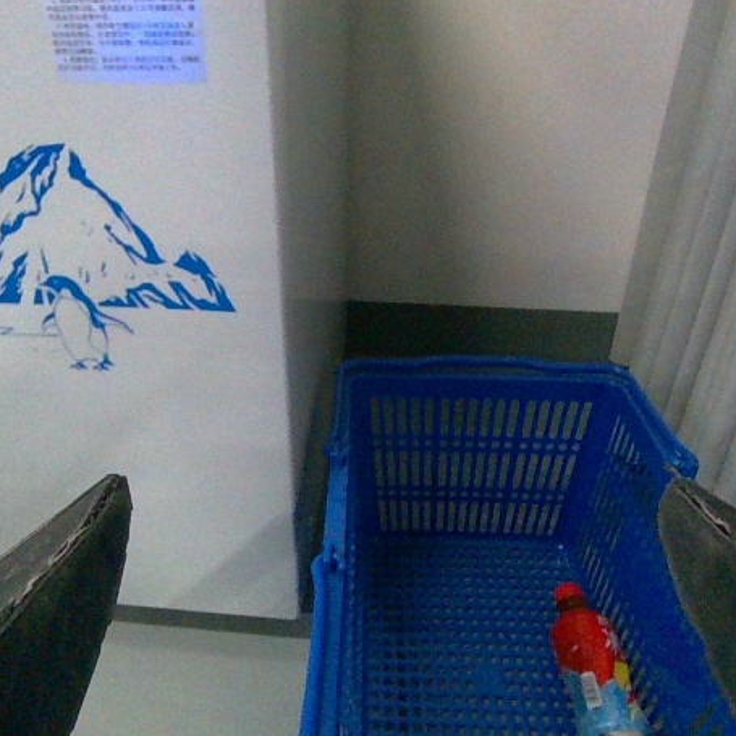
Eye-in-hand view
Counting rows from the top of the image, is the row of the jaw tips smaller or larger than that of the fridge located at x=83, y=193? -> Larger.
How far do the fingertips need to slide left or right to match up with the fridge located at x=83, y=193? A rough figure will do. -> Left 7 inches.
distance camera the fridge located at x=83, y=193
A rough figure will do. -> 18 inches.
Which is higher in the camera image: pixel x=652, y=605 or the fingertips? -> The fingertips.
